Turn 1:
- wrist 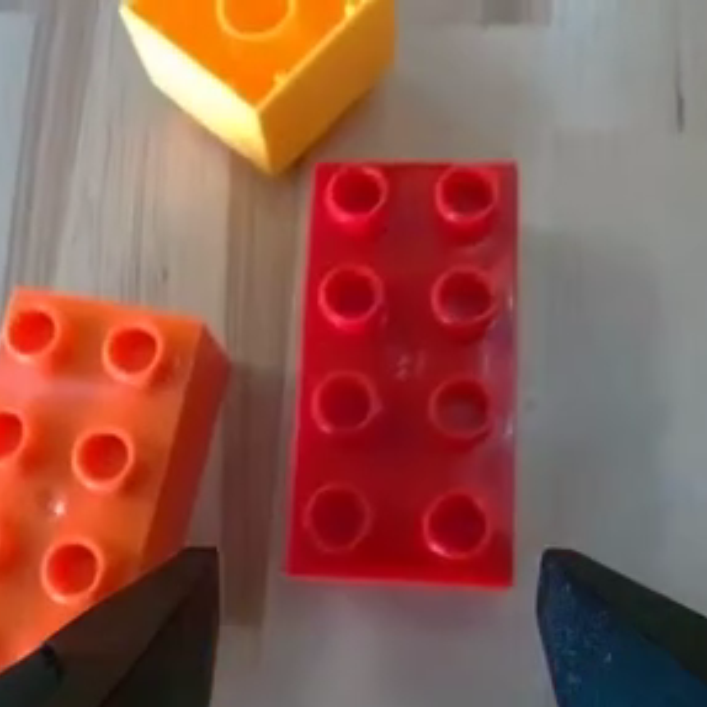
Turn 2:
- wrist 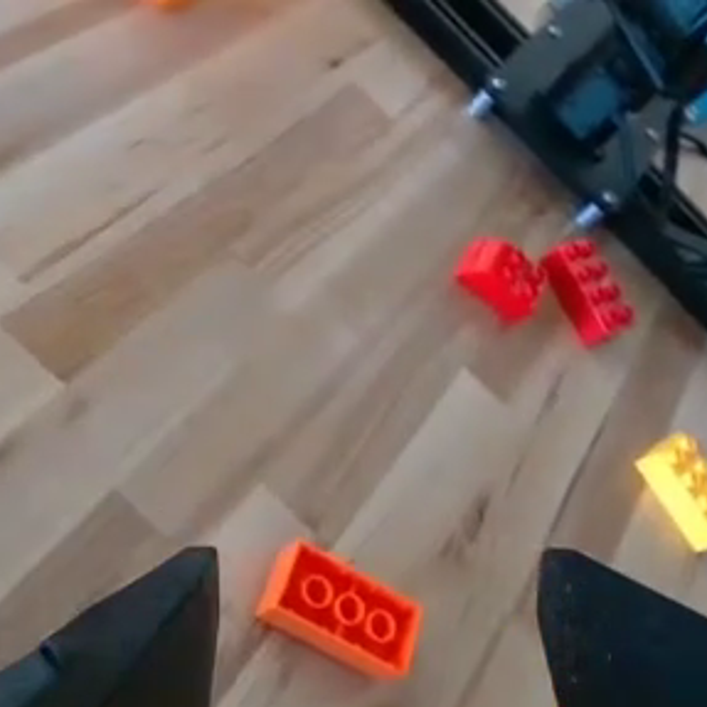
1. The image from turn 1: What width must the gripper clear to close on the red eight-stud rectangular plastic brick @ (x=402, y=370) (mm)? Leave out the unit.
30
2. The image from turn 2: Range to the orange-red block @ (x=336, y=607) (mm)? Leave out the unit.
327
